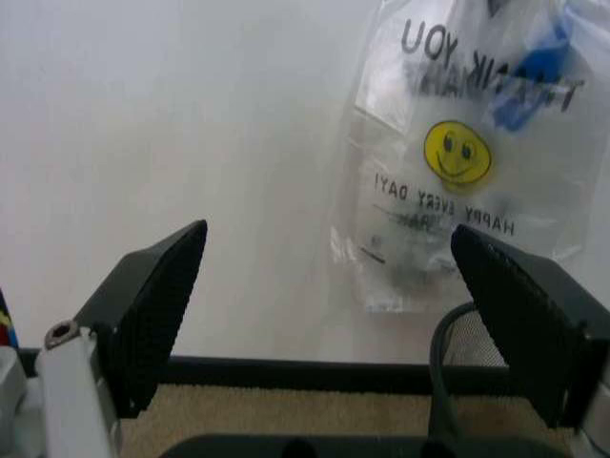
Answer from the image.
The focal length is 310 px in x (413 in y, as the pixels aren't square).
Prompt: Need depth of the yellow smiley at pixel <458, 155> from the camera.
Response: 43.5 cm

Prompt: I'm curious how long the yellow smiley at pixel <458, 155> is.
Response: 9.8 cm

